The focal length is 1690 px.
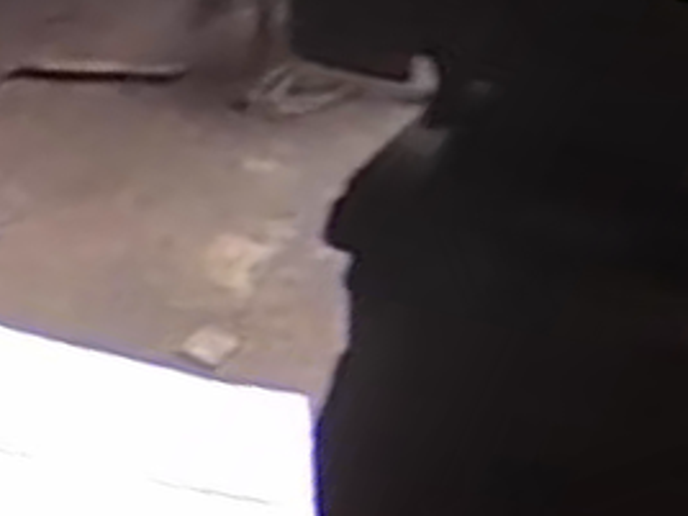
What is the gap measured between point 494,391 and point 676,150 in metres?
0.172

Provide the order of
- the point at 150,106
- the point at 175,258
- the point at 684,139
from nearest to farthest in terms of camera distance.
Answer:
the point at 684,139 < the point at 175,258 < the point at 150,106

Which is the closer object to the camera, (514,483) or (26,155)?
(514,483)

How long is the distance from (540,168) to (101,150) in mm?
701

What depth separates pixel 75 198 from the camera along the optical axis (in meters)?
1.524

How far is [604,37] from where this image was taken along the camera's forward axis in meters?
0.878

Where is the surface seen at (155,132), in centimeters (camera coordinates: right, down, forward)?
(-17.9, -11.9, 160.3)

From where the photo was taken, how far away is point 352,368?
1.024 m

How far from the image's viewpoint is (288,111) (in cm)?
161.2

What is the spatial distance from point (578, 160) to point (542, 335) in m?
0.100

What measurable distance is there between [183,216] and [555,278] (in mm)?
612

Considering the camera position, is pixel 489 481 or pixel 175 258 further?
pixel 175 258

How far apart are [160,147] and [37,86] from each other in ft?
0.535

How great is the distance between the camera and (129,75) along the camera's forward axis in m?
1.666

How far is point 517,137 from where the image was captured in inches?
37.68

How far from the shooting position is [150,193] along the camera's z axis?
153.9cm

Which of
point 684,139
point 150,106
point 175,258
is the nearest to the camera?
point 684,139

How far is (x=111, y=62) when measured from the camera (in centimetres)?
169.3

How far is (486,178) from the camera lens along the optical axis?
0.976 m

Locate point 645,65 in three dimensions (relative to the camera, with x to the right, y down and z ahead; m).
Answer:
(0.158, -0.101, 0.887)

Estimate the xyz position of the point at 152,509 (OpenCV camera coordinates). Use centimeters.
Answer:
(-5.8, 7.7, 51.4)

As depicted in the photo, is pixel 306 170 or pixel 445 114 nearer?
pixel 445 114

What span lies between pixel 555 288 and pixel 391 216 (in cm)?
10.5
